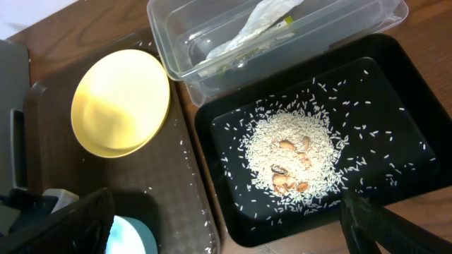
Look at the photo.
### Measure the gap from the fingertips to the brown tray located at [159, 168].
0.272 m.

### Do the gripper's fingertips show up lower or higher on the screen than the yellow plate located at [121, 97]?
Lower.

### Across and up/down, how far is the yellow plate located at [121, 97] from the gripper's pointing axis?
0.176 m to the left; 0.047 m down.

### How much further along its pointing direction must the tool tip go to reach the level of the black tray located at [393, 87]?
0.217 m.

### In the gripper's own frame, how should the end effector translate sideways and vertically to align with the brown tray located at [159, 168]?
0.099 m to the left; 0.132 m down.

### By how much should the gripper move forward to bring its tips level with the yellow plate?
0.302 m.

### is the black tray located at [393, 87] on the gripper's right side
Yes.

